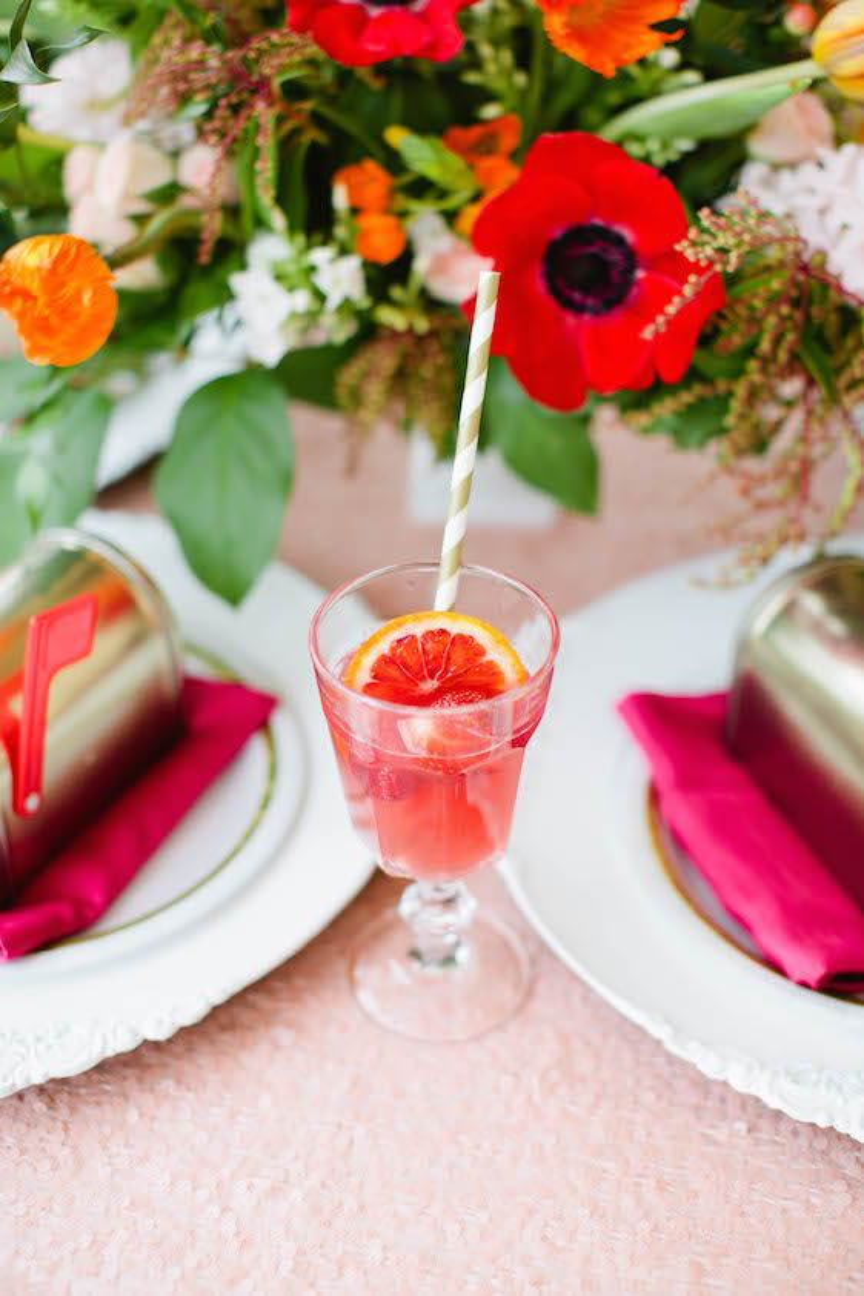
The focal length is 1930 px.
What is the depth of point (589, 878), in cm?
63.0
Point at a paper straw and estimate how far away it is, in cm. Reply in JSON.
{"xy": [466, 440], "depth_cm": 56.1}
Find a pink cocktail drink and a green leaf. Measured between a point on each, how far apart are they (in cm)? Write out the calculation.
Pink cocktail drink: at (434, 780), depth ≈ 56.0 cm
Green leaf: at (229, 480), depth ≈ 67.6 cm
Difference across the image ≈ 12.1 cm
Depth difference = 67.6 − 56.0 = 11.6 cm
Distance = √(difference across the image² + depth difference²) = √(12.1² + 11.6²) = 16.8 cm
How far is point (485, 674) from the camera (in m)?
0.567
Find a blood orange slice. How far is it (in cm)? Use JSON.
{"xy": [435, 661], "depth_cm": 56.7}
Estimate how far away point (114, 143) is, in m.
0.650
